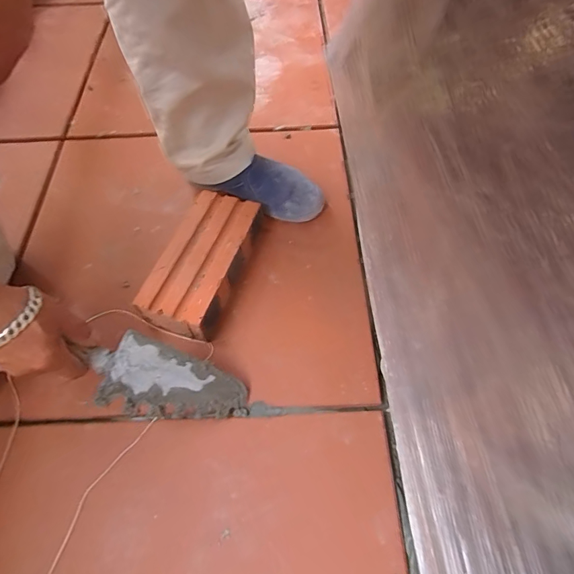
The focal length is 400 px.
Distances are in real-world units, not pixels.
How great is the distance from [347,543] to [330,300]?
279mm

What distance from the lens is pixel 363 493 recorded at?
0.432 metres

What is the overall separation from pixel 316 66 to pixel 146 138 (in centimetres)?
36.1

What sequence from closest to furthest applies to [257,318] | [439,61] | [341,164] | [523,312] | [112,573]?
1. [439,61]
2. [523,312]
3. [112,573]
4. [257,318]
5. [341,164]

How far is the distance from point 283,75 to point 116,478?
2.502 ft

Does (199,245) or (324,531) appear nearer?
(324,531)

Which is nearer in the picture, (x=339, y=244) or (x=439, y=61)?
(x=439, y=61)

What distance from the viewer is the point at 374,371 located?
0.500 m

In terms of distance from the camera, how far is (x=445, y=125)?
0.197 metres

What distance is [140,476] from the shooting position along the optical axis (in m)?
0.440

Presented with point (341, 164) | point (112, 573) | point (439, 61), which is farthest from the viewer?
point (341, 164)

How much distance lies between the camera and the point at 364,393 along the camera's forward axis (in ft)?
1.586

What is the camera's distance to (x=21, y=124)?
81.4 centimetres

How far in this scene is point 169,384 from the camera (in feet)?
1.415

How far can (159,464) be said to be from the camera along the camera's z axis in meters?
0.445

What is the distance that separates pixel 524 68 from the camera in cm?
15.0

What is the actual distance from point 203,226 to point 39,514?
1.247ft

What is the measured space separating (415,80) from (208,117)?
37.5 cm

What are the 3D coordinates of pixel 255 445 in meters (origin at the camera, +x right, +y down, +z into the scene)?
(-0.035, 0.179, 0.453)

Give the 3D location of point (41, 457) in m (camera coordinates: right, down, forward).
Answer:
(-0.274, 0.190, 0.449)

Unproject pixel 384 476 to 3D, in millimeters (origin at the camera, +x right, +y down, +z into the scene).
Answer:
(106, 206, 438)

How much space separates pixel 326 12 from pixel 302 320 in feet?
2.834

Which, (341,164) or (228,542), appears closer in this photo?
(228,542)
